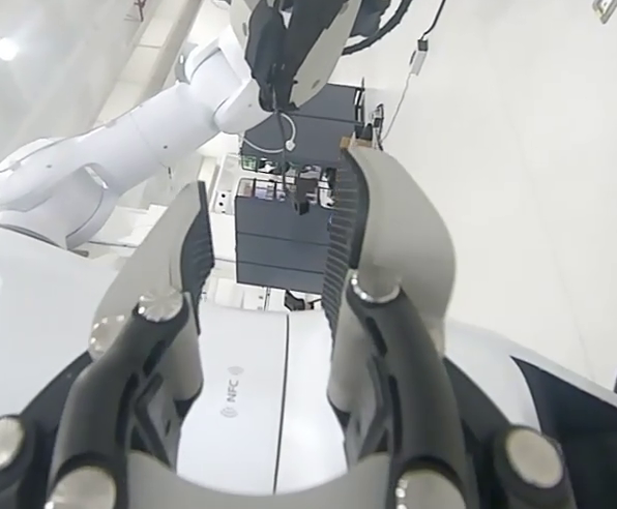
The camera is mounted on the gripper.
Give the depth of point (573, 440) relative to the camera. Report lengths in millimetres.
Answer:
Its depth is about 681 millimetres.
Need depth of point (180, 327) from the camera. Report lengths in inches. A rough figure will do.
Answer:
Roughly 3 inches from the viewpoint.
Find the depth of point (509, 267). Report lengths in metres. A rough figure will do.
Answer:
Its depth is about 2.00 metres.
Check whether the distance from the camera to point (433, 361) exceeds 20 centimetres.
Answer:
no
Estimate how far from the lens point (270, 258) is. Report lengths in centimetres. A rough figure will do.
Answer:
It's about 498 centimetres away.
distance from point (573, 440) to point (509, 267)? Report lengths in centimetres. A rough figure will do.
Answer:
Estimated: 142 centimetres.
